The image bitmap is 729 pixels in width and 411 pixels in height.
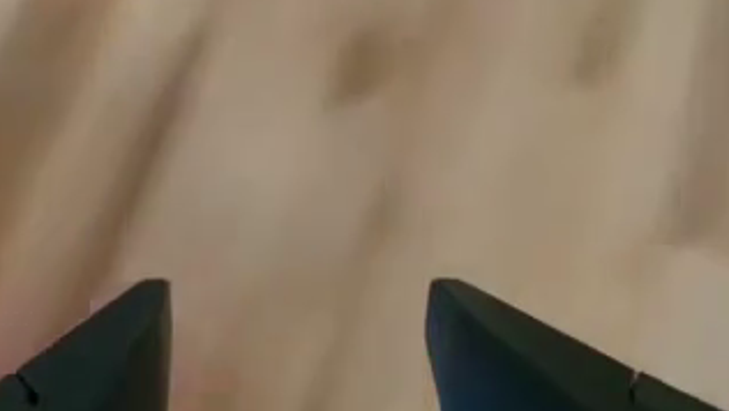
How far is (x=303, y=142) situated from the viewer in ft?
1.060

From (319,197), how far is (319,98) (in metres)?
0.045

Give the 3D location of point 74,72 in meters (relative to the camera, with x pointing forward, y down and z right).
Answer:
(0.304, -0.057, -0.124)

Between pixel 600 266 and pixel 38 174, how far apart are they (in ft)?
0.799

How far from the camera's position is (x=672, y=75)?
0.377 meters

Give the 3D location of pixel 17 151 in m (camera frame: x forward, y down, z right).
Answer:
(0.291, -0.022, -0.144)

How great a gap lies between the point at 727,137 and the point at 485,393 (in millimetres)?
328

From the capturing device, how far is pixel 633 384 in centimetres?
7.8

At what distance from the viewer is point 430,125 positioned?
340 millimetres

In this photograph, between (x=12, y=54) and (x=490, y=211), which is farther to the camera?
(x=490, y=211)

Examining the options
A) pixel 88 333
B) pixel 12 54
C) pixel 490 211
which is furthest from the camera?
pixel 490 211

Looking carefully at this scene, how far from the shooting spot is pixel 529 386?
81 mm

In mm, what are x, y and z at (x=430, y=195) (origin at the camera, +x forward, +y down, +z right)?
(332, -5, 27)

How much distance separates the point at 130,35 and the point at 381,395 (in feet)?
0.609

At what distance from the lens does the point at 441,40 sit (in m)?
0.352

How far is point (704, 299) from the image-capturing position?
1.158 ft

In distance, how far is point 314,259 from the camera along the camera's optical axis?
0.312 meters

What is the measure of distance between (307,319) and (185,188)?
0.074 m

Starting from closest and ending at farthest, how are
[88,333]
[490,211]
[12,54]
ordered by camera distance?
[88,333] → [12,54] → [490,211]

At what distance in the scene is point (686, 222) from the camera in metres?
0.360

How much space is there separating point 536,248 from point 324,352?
0.104 metres

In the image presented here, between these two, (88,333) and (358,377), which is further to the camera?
(358,377)
